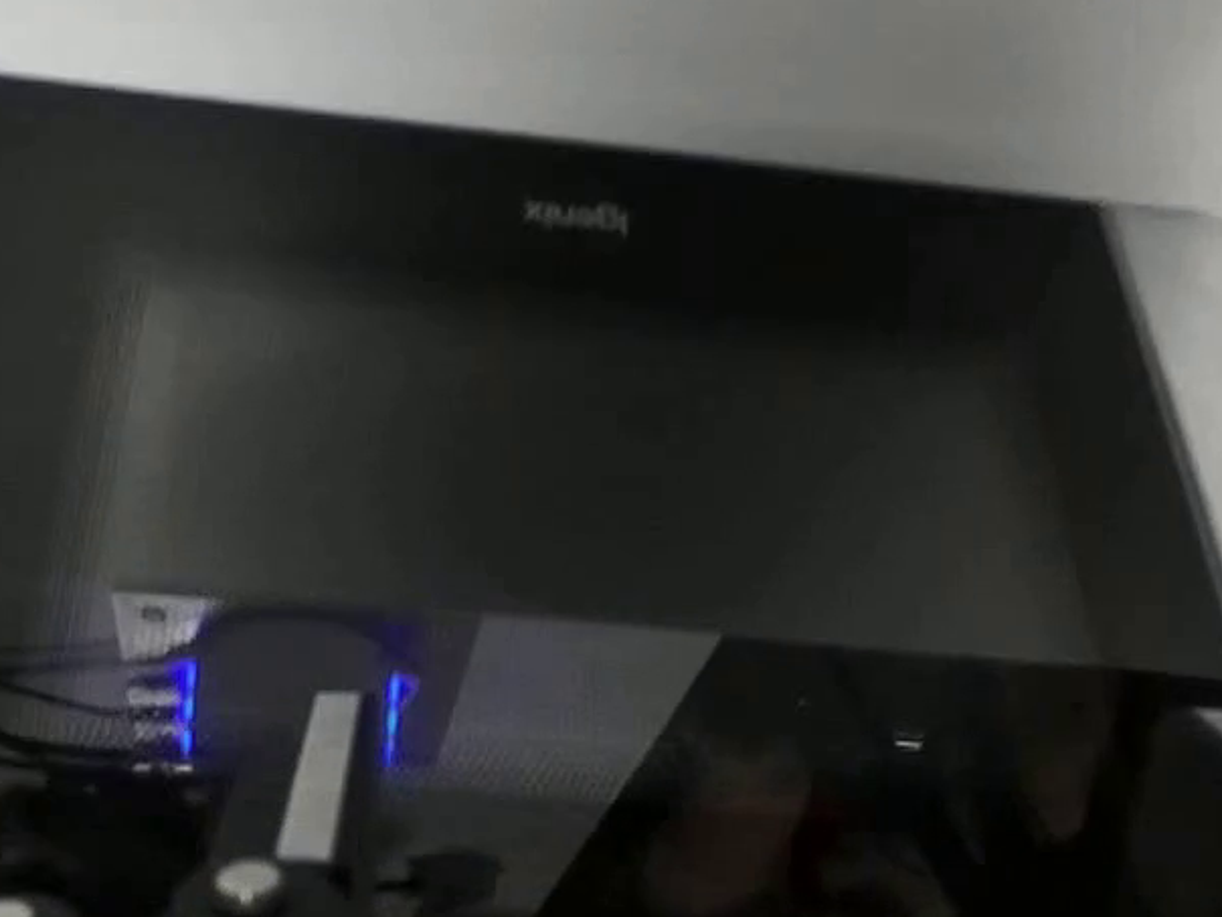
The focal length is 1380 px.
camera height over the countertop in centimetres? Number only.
30.7
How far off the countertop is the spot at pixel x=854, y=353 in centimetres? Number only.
7.3
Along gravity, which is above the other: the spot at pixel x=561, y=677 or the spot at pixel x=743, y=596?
spot at pixel x=561, y=677
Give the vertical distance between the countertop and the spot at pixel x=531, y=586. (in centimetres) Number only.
14.7
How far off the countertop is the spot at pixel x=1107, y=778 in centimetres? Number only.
18.1
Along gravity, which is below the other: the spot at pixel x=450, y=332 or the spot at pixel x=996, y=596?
spot at pixel x=450, y=332
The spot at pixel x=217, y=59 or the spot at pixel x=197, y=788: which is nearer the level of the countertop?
spot at pixel x=217, y=59
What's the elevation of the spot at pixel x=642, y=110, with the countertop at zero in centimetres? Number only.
0.0
